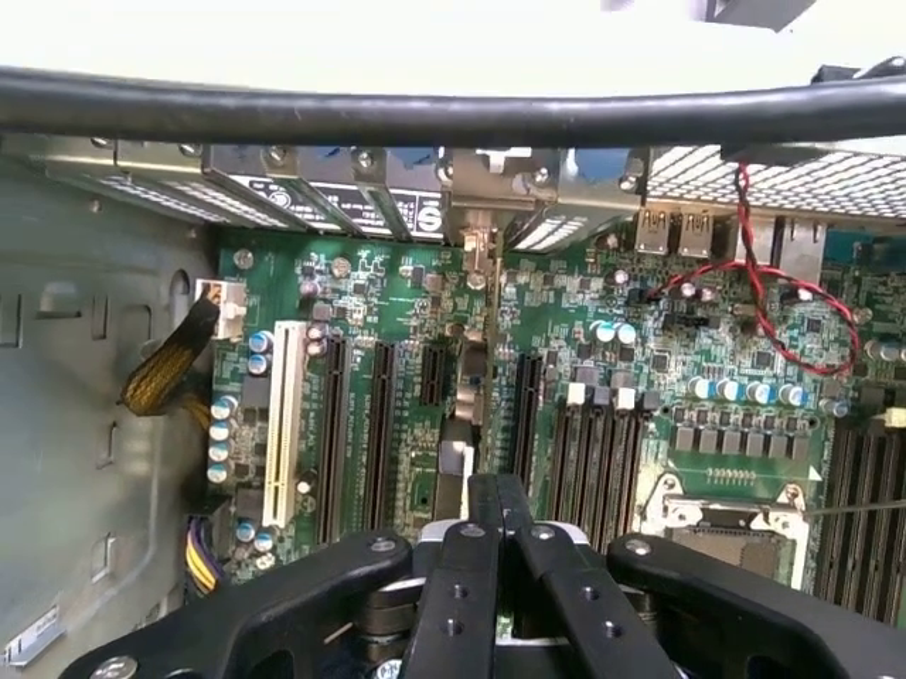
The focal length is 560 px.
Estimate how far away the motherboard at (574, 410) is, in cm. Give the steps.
Actual size ≈ 29.1 cm
Opposite edges: (215, 390), (896, 429)
Size in the image = √((896 - 215)² + (429 - 390)²) = 682 px
Distance from the camera = focal length · actual size / size in the image = 560 · 29.1 / 682 = 23.9 cm
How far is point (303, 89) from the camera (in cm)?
8.4
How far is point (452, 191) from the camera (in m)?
0.13
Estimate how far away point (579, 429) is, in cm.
24.1
